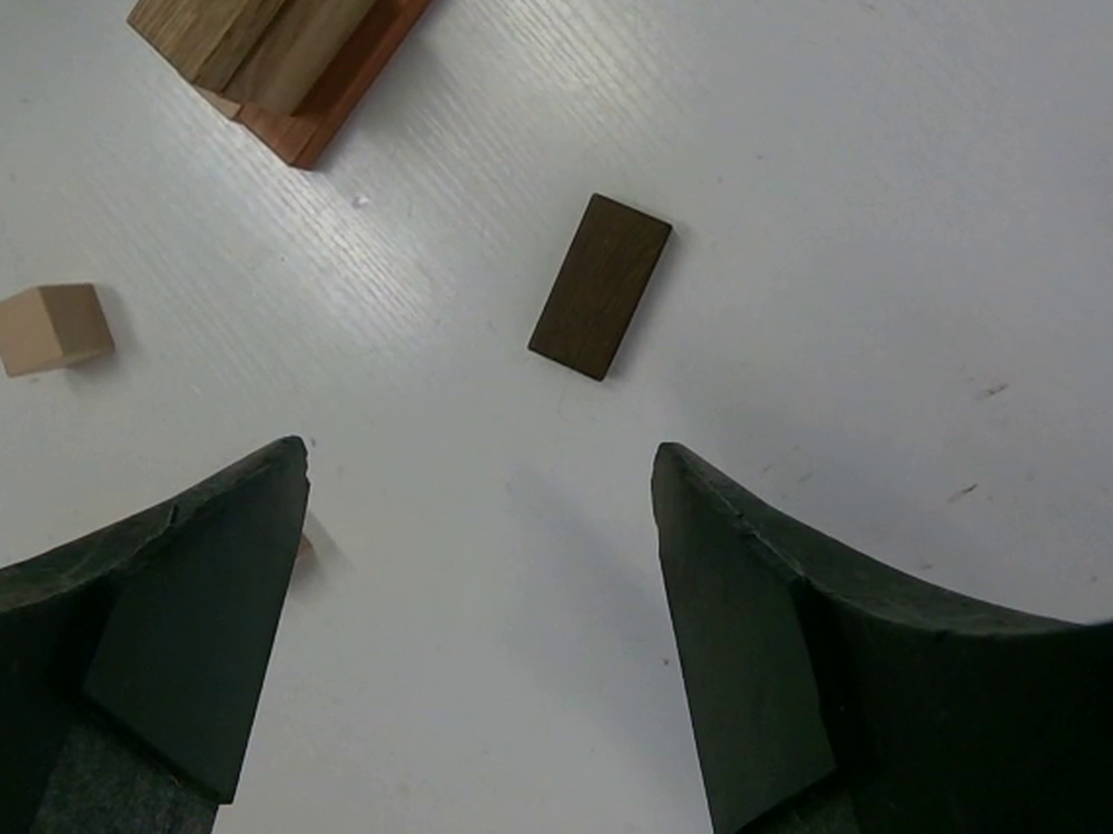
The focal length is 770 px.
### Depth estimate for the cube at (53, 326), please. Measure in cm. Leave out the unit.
30.1

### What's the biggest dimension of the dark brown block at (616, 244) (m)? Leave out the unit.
0.059

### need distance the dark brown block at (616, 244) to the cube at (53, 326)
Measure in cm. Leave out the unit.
22.2

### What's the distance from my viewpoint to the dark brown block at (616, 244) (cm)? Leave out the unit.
26.3

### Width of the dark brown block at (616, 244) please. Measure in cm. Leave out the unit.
2.9

